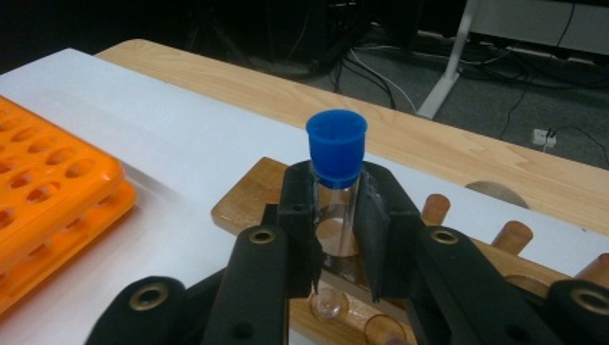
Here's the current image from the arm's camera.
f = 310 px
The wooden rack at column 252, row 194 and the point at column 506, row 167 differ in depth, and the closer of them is the wooden rack at column 252, row 194.
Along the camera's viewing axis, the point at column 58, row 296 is 18 centimetres out.
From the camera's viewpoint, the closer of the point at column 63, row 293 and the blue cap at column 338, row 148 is the blue cap at column 338, row 148.
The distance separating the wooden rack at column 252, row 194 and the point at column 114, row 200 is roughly 14 centimetres.
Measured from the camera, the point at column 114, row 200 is 21 centimetres away.
